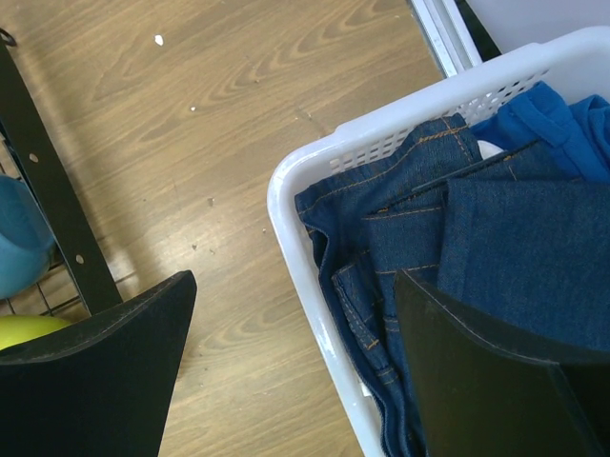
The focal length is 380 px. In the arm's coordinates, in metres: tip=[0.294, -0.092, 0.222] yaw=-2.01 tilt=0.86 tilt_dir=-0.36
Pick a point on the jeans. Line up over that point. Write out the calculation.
Jeans: at (374, 228)
Where the gripper would land: (312, 256)
Error right in the picture ≈ 0.041 m
Error up in the picture ≈ 0.018 m
Picture right, in the arm's axes = (cos(yaw), sin(yaw)) = (cos(-2.01), sin(-2.01)) = (-0.425, -0.905)
Picture up, in the arm's axes = (-sin(yaw), cos(yaw)) = (0.905, -0.425)
Move = error right × picture right + error up × picture up = 0.041 × (-0.425, -0.905) + 0.018 × (0.905, -0.425) = (-0.001, -0.045) m
New position = tip + move = (0.294, -0.092) + (-0.001, -0.045) = (0.293, -0.137) m
Distance to move = √((-0.001)² + (-0.045)²) = 0.045 m
Lined up before moving (within 0.02 m)? 0.045 ≥ 0.02, so no
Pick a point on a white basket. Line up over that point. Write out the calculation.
White basket: at (573, 62)
Where the gripper would land: (312, 256)
Error right in the picture ≈ 0.171 m
Error up in the picture ≈ 0.127 m
Picture right, in the arm's axes = (cos(yaw), sin(yaw)) = (cos(-2.01), sin(-2.01)) = (-0.425, -0.905)
Picture up, in the arm's axes = (-sin(yaw), cos(yaw)) = (0.905, -0.425)
Move = error right × picture right + error up × picture up = 0.171 × (-0.425, -0.905) + 0.127 × (0.905, -0.425) = (0.042, -0.209) m
New position = tip + move = (0.294, -0.092) + (0.042, -0.209) = (0.336, -0.301) m
Distance to move = √(0.042² + (-0.209)²) = 0.213 m
Lined up before moving (within 0.02 m)? 0.213 ≥ 0.02, so no
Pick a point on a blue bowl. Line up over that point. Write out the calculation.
Blue bowl: at (26, 237)
Where the gripper would land: (312, 256)
Error right in the picture ≈ -0.237 m
Error up in the picture ≈ 0.012 m
Picture right, in the arm's axes = (cos(yaw), sin(yaw)) = (cos(-2.01), sin(-2.01)) = (-0.425, -0.905)
Picture up, in the arm's axes = (-sin(yaw), cos(yaw)) = (0.905, -0.425)
Move = error right × picture right + error up × picture up = -0.237 × (-0.425, -0.905) + 0.012 × (0.905, -0.425) = (0.112, 0.209) m
New position = tip + move = (0.294, -0.092) + (0.112, 0.209) = (0.406, 0.117) m
Distance to move = √(0.112² + 0.209²) = 0.237 m
Lined up before moving (within 0.02 m)? 0.237 ≥ 0.02, so no
